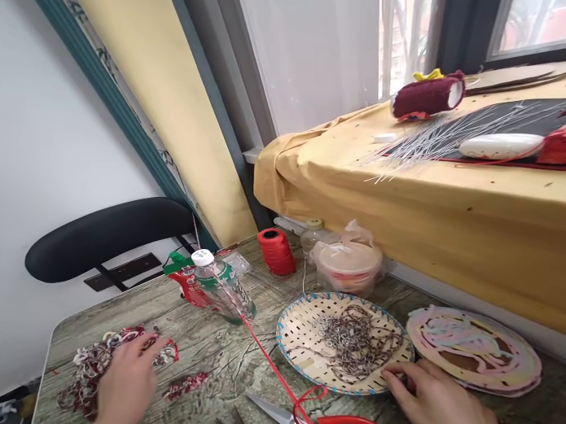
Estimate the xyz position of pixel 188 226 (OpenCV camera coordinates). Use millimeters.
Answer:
(-336, 66, 860)

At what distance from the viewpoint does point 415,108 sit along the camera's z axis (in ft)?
1.645

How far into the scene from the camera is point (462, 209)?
0.954 feet

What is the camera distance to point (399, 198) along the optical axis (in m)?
0.340

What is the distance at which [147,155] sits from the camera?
2.045 feet

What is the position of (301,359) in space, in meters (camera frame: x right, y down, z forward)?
(0.026, 0.297, 0.385)

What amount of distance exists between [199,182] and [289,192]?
8.05 inches

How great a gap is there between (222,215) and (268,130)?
288 millimetres

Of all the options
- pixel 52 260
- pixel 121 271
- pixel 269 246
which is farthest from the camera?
pixel 121 271

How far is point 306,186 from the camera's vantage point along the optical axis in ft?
1.504

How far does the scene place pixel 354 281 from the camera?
1.434 feet

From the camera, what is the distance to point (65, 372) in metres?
0.407

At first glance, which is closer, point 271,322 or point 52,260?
point 271,322

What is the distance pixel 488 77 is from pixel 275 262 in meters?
0.686

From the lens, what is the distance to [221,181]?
58.7 centimetres

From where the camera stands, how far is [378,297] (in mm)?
503

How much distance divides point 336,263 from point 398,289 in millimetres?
195

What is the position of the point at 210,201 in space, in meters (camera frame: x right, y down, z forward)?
(-0.180, -0.033, 0.604)

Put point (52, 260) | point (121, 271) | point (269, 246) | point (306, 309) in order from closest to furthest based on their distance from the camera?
point (306, 309) < point (269, 246) < point (52, 260) < point (121, 271)

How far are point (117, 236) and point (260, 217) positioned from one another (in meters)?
0.442

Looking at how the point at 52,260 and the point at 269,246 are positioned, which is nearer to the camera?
the point at 269,246

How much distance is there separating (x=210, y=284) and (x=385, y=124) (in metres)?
0.505

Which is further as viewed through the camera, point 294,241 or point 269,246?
point 294,241
